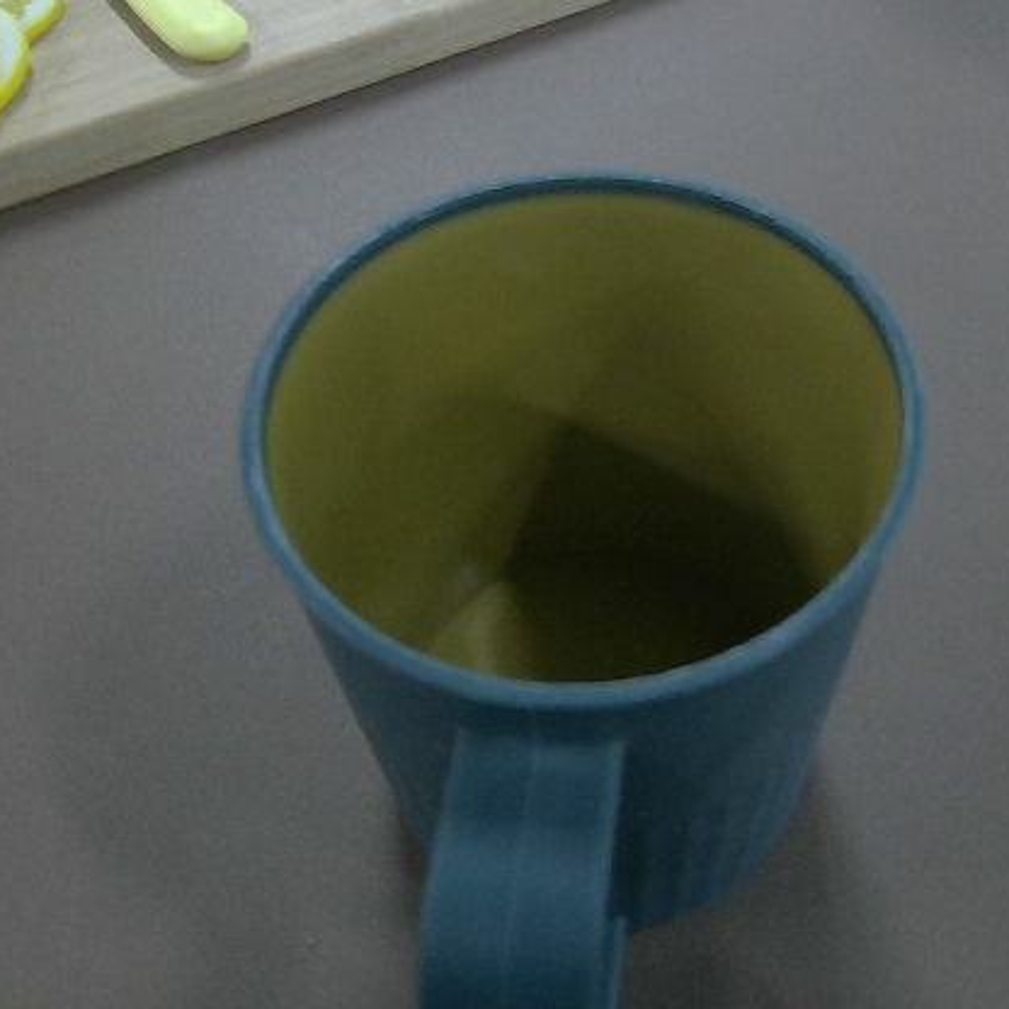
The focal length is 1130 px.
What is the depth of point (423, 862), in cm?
19.4
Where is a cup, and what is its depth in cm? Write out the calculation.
Position in the image: (583, 432)
Endpoints: (498, 186), (734, 882)
Span in the image = sqrt((734 - 498)^2 + (882 - 186)^2) = 735 px
True span ≈ 11.5 cm
Depth = focal length * true span / span in the image = 1130 * 11.5 / 735 = 17.7 cm
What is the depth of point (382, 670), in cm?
11.7
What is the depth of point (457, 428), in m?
0.182
